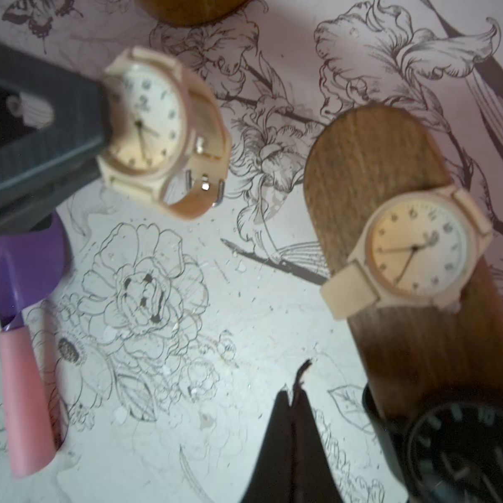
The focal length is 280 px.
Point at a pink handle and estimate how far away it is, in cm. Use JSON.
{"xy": [30, 441], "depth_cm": 20.9}
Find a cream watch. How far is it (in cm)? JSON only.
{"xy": [421, 245], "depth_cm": 8.5}
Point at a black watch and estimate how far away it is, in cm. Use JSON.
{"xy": [477, 447], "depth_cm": 8.2}
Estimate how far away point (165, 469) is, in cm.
20.6
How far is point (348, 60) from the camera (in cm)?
18.5
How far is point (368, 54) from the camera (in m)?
0.182
